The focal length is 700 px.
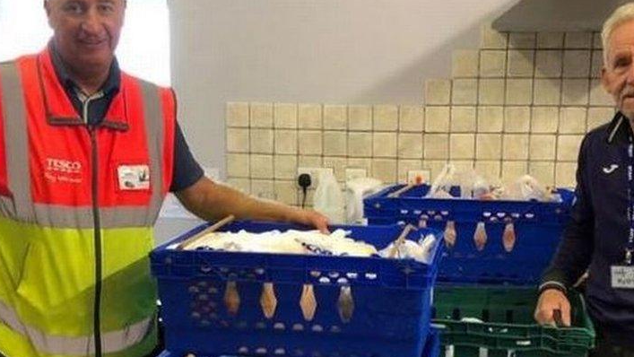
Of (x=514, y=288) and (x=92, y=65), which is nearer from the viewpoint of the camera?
(x=92, y=65)

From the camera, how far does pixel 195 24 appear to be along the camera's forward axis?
2.91 m

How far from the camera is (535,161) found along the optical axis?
8.67 feet

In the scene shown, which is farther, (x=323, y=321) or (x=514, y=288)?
(x=514, y=288)

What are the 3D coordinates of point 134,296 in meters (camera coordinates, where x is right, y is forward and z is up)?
(-0.39, 1.48, -0.25)

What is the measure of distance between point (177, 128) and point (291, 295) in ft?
1.88

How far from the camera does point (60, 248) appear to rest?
1385mm

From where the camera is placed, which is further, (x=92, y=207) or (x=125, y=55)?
(x=125, y=55)

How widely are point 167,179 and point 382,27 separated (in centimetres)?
144

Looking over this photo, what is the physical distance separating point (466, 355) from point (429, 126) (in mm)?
1334

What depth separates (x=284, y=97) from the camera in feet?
9.40

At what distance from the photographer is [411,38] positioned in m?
2.71

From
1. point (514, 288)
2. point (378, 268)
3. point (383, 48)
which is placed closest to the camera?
point (378, 268)

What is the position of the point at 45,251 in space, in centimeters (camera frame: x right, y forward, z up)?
(-53, 138, -14)

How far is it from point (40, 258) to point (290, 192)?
62.1 inches

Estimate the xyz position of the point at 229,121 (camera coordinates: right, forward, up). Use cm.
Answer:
(-36, 292, 24)

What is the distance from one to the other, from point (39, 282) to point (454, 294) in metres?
1.00

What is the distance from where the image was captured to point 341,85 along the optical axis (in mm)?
2806

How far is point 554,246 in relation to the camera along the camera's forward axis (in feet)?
6.07

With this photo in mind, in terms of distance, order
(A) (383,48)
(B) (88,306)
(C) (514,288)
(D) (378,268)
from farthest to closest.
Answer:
1. (A) (383,48)
2. (C) (514,288)
3. (B) (88,306)
4. (D) (378,268)

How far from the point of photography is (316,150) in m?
2.85

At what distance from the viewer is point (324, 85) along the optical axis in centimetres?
282

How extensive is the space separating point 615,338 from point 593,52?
131 cm
